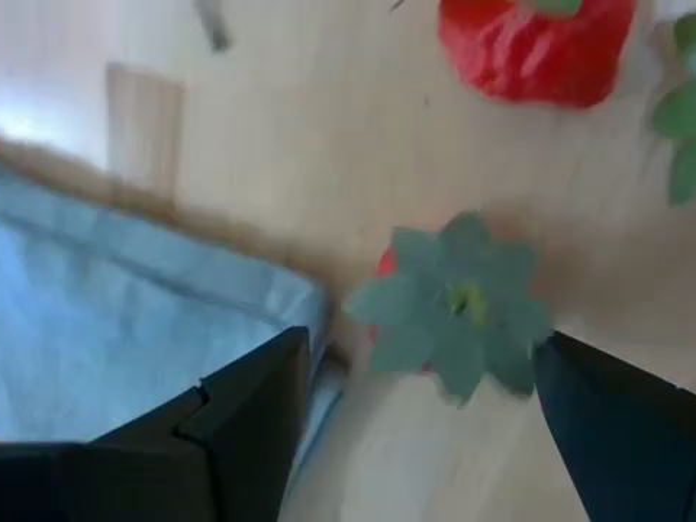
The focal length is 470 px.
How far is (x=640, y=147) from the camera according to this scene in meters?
0.091

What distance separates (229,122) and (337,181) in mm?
31

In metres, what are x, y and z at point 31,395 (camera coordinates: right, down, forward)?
(-0.116, 0.049, 0.178)

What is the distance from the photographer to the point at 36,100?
0.135 metres

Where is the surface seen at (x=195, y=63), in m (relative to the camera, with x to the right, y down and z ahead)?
(-0.037, -0.048, 0.116)

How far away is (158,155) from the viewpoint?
5.10 inches

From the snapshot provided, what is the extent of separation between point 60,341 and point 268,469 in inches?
4.39

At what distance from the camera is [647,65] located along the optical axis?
0.086 metres

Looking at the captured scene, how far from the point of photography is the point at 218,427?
2.47 inches

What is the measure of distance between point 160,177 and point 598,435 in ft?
0.397

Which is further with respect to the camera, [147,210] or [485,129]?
[147,210]

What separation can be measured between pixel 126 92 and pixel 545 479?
15.7 centimetres

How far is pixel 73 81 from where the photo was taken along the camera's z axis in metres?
0.129

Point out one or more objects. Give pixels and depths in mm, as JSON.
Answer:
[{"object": "leafy-capped strawberry", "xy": [456, 303], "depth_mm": 92}]

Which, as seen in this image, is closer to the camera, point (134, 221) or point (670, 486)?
point (670, 486)

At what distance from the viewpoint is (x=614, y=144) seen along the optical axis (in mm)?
93

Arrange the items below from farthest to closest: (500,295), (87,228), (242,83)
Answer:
(87,228) > (242,83) > (500,295)

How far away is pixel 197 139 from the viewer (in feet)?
0.407
